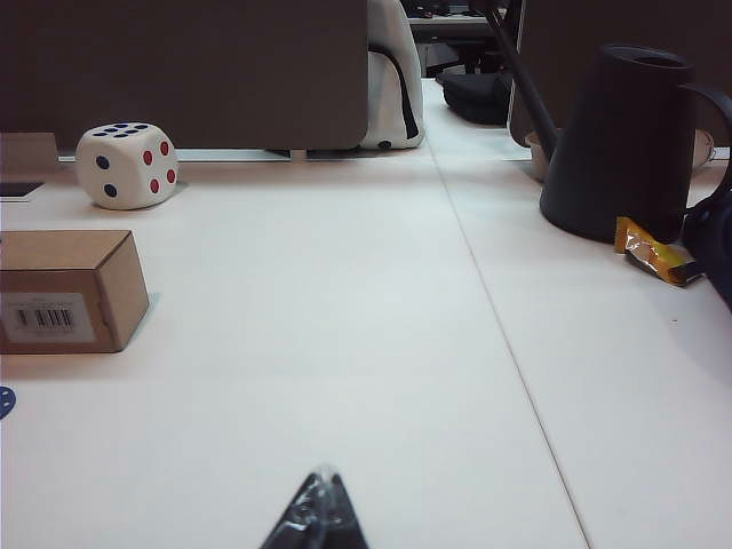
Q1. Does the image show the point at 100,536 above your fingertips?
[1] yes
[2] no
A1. 2

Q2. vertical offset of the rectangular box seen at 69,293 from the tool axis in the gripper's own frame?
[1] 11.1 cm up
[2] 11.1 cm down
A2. 2

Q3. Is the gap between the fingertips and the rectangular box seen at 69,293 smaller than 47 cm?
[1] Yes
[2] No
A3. 1

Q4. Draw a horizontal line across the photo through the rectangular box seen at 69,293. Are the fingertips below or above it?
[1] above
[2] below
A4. 2

